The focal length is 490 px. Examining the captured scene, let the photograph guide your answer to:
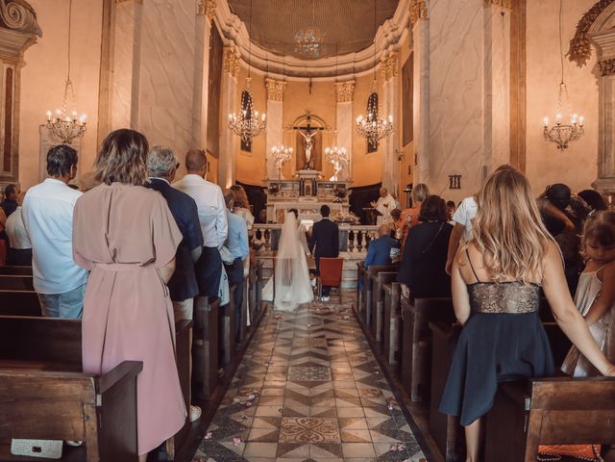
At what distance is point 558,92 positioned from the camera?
9609 mm

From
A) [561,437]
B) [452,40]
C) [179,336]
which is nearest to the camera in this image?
[561,437]

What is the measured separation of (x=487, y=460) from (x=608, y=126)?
8467 millimetres

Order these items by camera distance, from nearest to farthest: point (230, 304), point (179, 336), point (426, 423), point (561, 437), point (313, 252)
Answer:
point (561, 437) → point (179, 336) → point (426, 423) → point (230, 304) → point (313, 252)

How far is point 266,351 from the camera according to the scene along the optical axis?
18.1 ft

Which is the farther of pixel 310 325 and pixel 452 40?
pixel 452 40

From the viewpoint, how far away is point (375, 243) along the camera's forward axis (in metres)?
7.25

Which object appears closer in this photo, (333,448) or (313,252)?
(333,448)

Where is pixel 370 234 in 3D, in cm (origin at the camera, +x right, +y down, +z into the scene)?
(153, 8, 1192)

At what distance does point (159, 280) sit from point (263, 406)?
194 cm

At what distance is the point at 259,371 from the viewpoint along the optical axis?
486cm

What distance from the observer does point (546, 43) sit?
9766 millimetres

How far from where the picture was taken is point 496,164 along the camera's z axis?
985 centimetres

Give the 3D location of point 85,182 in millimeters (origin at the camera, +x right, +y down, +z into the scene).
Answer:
(-1092, -238, 2414)

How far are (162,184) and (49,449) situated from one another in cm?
162

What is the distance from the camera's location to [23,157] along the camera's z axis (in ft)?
27.2

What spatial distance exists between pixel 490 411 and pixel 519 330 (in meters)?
0.52

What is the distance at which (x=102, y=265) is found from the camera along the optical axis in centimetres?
237

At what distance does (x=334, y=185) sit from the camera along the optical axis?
17.4 m

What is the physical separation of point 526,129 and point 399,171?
7.18 m

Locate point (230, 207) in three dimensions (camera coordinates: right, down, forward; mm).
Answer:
(-853, -260, 5426)

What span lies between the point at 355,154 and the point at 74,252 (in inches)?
779

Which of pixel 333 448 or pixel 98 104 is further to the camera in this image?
pixel 98 104
